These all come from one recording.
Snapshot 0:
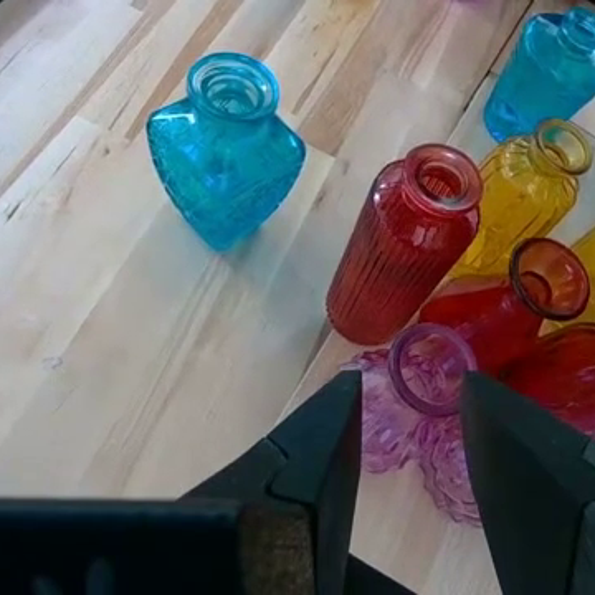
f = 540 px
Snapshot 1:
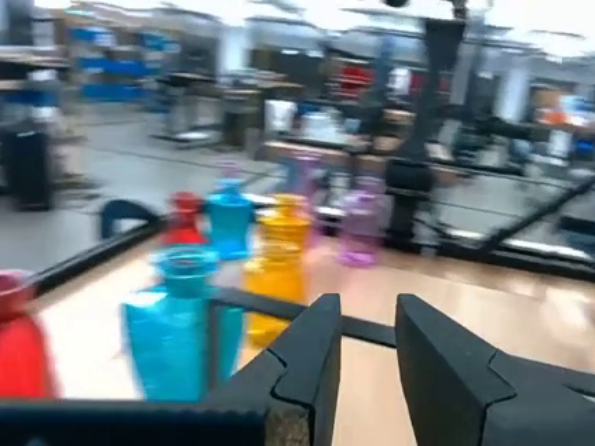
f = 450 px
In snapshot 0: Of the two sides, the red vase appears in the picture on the right.
